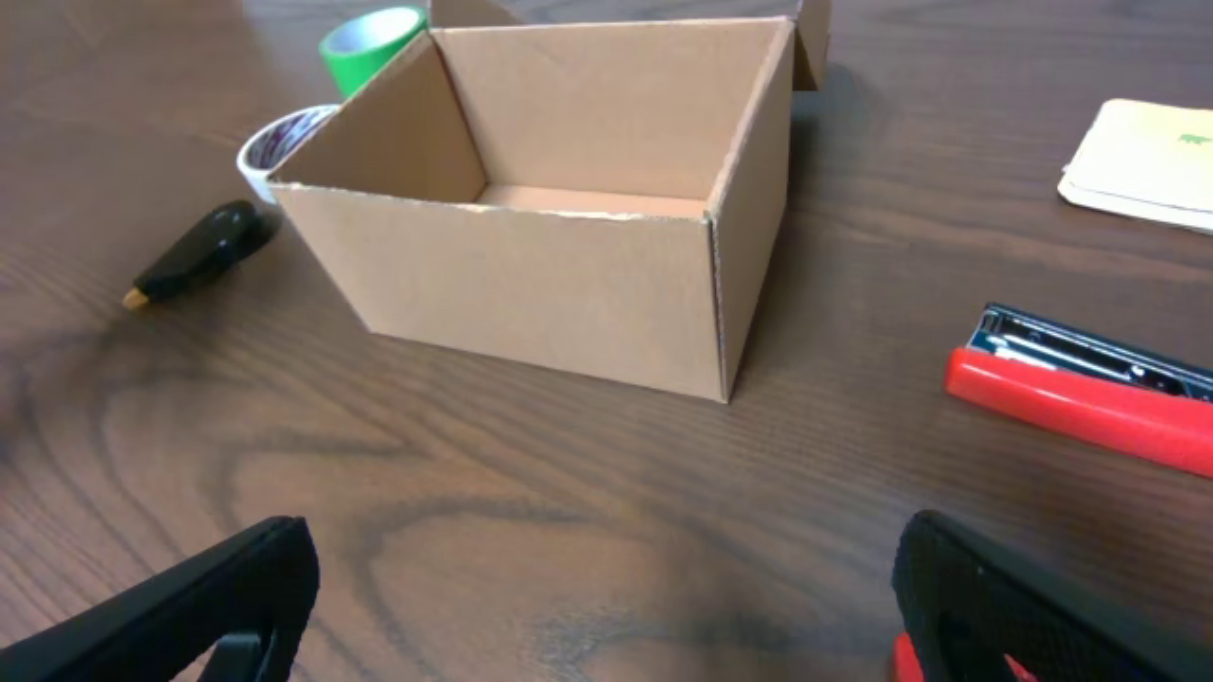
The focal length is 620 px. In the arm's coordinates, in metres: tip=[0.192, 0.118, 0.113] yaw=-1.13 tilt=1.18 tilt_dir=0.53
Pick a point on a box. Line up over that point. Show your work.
Box: at (531, 285)
Going straight down, the gripper lands: below the image
Error right in the image ≈ -0.041 m
Error up in the image ≈ 0.133 m
Image right, in the arm's axes = (cos(yaw), sin(yaw)) = (cos(-1.13), sin(-1.13)) = (0.427, -0.904)
Image up, in the arm's axes = (-sin(yaw), cos(yaw)) = (0.904, 0.427)
Move = error right · image right + error up · image up = -0.041 · (0.427, -0.904) + 0.133 · (0.904, 0.427) = (0.103, 0.094) m
New position = tip + move = (0.192, 0.118) + (0.103, 0.094) = (0.295, 0.212) m
Distance to move = √(0.103² + 0.094²) = 0.139 m
Lined up before moving (within 0.02 m)? 0.139 ≥ 0.02, so no
